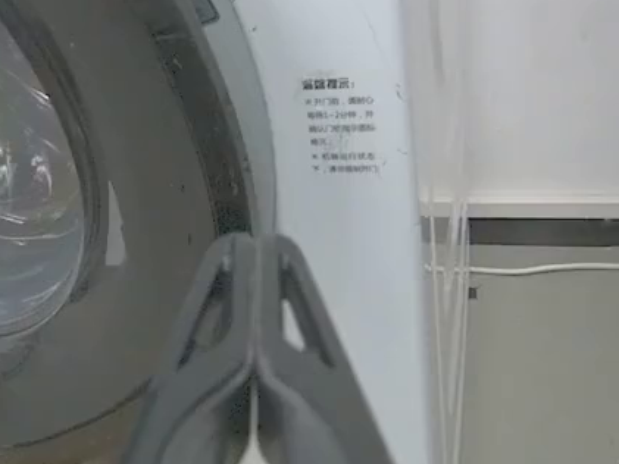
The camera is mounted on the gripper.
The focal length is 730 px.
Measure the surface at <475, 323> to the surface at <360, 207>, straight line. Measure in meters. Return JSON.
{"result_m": 0.592}

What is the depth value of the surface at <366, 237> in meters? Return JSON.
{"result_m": 0.343}

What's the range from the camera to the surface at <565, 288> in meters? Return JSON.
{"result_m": 0.919}

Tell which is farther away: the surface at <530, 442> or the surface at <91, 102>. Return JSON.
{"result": "surface at <530, 442>"}

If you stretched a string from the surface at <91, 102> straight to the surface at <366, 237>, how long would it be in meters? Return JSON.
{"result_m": 0.139}

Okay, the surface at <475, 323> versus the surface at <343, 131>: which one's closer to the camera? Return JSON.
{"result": "surface at <343, 131>"}

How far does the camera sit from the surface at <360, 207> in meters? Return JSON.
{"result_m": 0.335}

